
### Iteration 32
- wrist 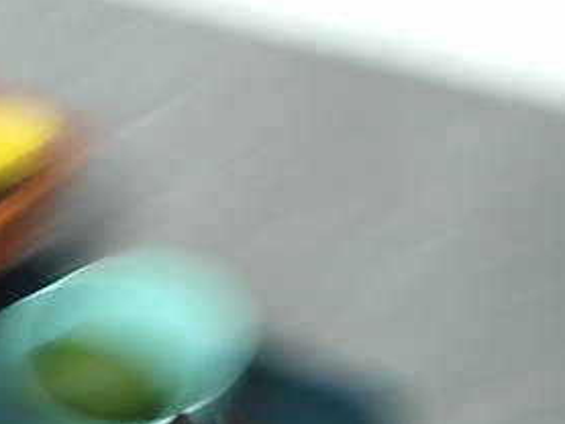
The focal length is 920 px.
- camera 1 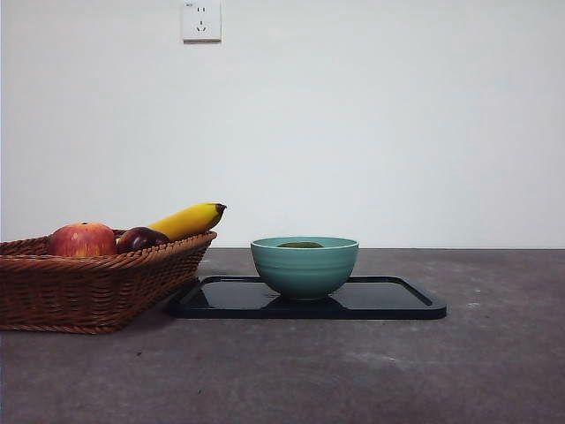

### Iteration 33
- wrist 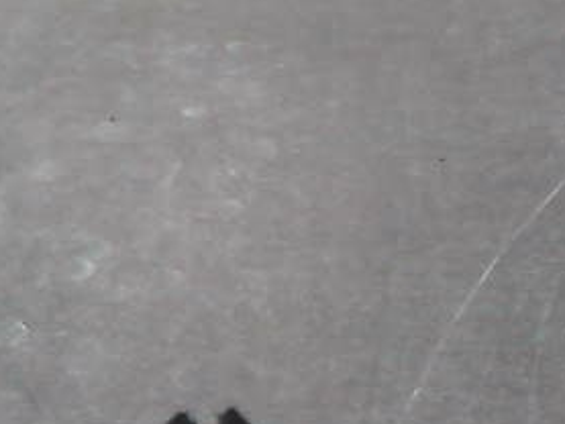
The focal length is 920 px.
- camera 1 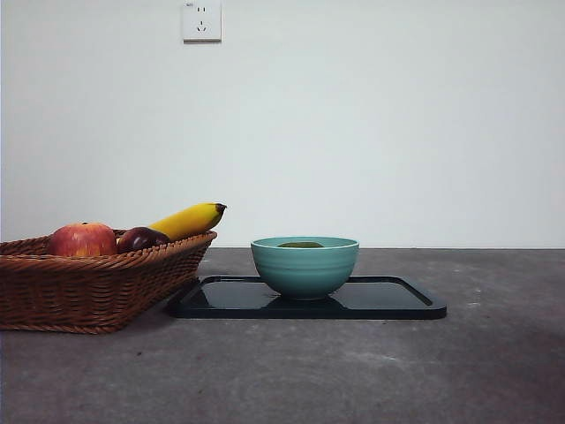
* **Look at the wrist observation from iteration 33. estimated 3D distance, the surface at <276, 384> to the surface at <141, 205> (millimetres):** 121
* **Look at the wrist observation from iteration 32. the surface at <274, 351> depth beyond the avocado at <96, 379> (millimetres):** 85
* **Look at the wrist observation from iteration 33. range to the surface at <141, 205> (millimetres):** 388
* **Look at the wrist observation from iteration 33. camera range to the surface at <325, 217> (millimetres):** 384
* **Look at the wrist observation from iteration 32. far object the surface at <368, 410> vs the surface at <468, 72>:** surface at <468, 72>
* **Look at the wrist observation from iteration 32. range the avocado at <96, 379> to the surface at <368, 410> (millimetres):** 147
